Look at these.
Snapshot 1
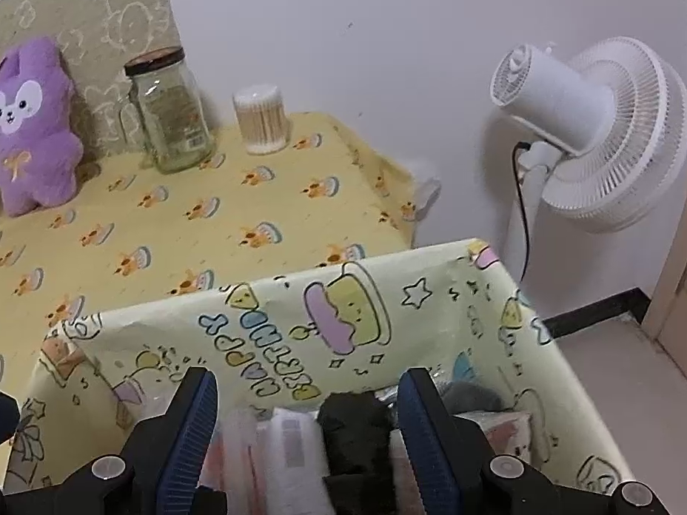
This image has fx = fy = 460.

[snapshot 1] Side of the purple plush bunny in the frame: left.
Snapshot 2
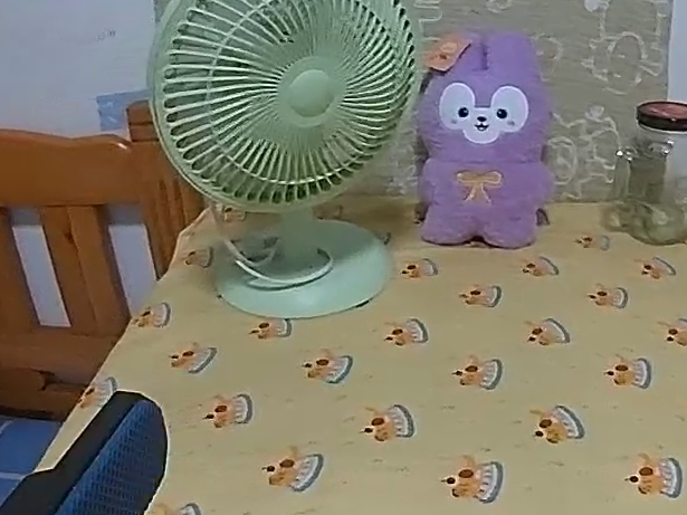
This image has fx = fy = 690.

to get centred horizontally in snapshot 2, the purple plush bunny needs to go left.
